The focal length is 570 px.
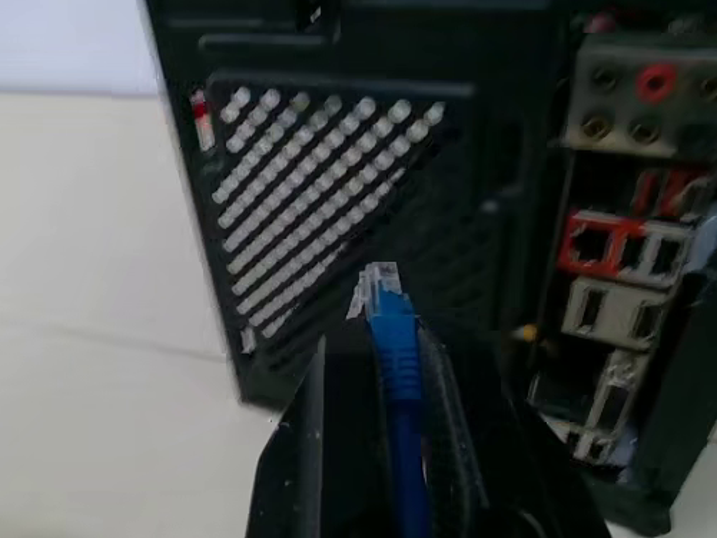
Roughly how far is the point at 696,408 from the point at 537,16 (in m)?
0.131

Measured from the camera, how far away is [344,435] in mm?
64

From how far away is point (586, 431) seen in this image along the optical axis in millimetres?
203

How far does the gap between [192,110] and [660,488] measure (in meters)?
0.212

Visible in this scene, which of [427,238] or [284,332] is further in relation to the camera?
[284,332]

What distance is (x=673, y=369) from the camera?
0.582ft

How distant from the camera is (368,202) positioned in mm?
181

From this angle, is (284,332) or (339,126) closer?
(339,126)

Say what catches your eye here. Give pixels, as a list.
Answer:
- blue ethernet cable (398, 371)

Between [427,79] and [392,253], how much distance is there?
5.8cm

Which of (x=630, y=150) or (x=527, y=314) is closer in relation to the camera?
(x=630, y=150)

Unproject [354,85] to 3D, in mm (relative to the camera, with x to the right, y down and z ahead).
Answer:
(-1, -52, 162)

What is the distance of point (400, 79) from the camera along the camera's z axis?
0.157 meters

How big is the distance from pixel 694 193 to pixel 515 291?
0.180 feet

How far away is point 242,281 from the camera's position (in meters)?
0.223

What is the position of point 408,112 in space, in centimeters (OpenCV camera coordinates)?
(1.4, -4.4, 16.1)

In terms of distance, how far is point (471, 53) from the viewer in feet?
0.483

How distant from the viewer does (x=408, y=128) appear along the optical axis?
0.163 m
